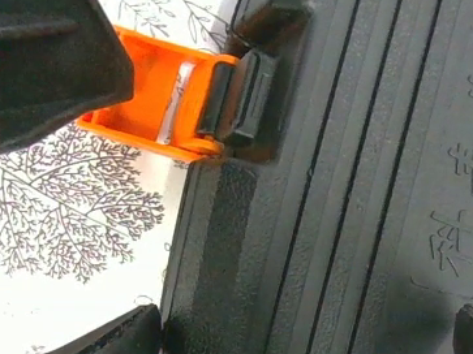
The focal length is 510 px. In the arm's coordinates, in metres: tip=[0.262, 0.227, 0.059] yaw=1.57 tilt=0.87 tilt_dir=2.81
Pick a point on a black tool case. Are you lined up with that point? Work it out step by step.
Black tool case: pixel (429, 169)
Spot straight below the gripper: (305, 318)
Offset right in the picture ≈ 0.031 m
Offset up in the picture ≈ 0.043 m
Picture right, in the arm's axes = (cos(yaw), sin(yaw)) = (cos(1.57), sin(1.57)) = (0.001, 1.000)
Picture up, in the arm's axes = (-sin(yaw), cos(yaw)) = (-1.000, 0.001)
Move = offset right × picture right + offset up × picture up = 0.031 × (0.001, 1.000) + 0.043 × (-1.000, 0.001) = (-0.043, 0.031) m
New position = tip + move = (0.262, 0.227) + (-0.043, 0.031) = (0.219, 0.258) m
Length of the move = √((-0.043)² + 0.031²) = 0.053 m
Lined up (within 0.02 m)? 0.053 ≥ 0.02, so no
